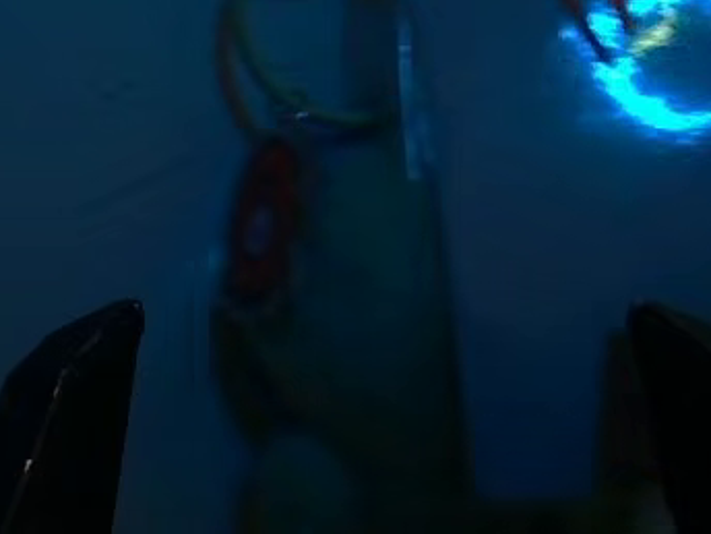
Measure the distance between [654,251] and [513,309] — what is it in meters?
0.020

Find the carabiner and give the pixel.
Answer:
(263, 224)

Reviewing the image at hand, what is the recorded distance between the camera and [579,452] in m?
0.112

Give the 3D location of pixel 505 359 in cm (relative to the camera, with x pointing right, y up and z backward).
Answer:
(2.0, -1.2, -11.2)

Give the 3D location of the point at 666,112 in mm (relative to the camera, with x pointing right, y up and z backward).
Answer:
(44, 22, -119)

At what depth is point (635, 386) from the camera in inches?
4.25

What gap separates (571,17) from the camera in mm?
116

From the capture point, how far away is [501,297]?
0.110 metres

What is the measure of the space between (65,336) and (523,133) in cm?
6.4

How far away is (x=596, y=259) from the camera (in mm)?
108

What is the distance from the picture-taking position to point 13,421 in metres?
0.080

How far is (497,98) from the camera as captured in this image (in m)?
0.111

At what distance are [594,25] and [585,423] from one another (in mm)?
55

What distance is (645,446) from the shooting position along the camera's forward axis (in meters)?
0.104

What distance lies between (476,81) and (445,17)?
0.41 inches
